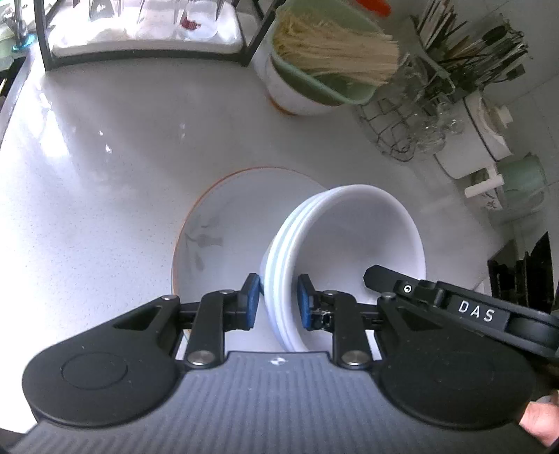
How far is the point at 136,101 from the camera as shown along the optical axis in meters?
0.240

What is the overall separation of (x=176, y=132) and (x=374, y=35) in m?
0.262

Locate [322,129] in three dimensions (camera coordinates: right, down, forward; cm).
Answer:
(6.2, -13.1, 35.8)

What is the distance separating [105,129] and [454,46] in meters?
0.634

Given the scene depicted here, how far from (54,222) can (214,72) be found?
26.4 cm

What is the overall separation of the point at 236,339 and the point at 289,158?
212 mm

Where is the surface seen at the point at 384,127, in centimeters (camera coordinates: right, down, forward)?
(19.4, -17.3, 43.8)

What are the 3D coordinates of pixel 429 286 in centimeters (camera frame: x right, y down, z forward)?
(9.2, 4.0, 13.9)

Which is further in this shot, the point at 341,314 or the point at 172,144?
the point at 172,144

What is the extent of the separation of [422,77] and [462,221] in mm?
347

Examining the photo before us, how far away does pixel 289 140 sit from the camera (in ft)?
1.052

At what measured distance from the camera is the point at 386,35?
0.253 meters

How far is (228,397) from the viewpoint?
46 mm

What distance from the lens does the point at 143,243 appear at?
210 mm

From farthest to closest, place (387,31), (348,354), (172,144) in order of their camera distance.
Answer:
(387,31)
(172,144)
(348,354)

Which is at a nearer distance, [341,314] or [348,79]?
[341,314]

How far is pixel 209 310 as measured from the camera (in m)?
0.087

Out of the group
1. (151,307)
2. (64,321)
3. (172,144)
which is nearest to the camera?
(151,307)

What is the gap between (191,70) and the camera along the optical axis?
0.285m

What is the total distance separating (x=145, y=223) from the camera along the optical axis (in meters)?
0.216

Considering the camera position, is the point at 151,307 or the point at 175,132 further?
the point at 175,132

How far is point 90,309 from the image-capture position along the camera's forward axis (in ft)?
0.557

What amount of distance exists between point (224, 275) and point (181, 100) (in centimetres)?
20.3
